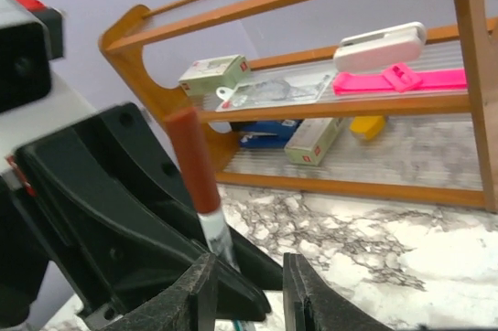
Which image half, right or left, should the arm drop a lid in so it shares a side with the part of the wooden rack at (484, 35)?
Right.
Which way does the wooden rack at (484, 35) travel if it's shoved inward, toward the photo's middle, left or right?
Left.
